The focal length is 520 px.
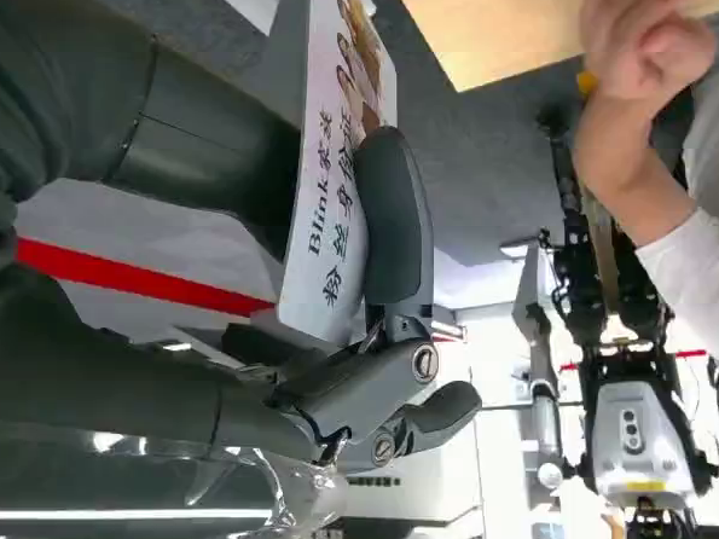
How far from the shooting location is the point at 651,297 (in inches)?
68.52

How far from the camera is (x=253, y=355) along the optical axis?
3.213 ft

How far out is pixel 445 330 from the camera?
19.075ft

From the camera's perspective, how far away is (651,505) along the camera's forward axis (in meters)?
1.563

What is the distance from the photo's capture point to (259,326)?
1109mm

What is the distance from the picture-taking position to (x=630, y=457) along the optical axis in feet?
5.169

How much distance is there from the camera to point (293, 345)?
1.060 metres

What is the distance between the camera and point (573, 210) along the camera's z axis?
200.0cm
